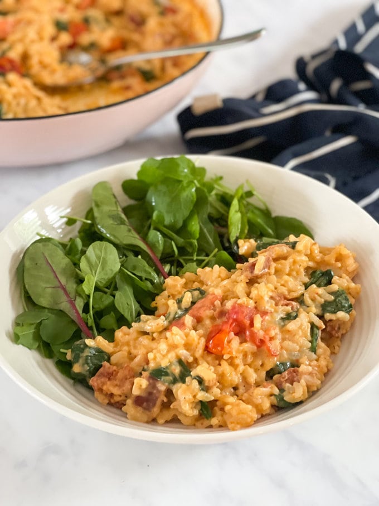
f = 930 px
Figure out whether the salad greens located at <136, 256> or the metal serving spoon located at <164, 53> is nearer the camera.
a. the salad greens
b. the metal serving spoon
a
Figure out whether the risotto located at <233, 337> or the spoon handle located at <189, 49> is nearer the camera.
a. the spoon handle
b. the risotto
b
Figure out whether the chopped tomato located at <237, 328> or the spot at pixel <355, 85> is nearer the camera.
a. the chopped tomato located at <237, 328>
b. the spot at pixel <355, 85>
a
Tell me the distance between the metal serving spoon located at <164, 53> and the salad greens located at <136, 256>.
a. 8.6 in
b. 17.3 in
a
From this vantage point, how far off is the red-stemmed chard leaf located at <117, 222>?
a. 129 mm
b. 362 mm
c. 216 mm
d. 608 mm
d
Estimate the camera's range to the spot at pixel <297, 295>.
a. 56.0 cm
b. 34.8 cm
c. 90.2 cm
a
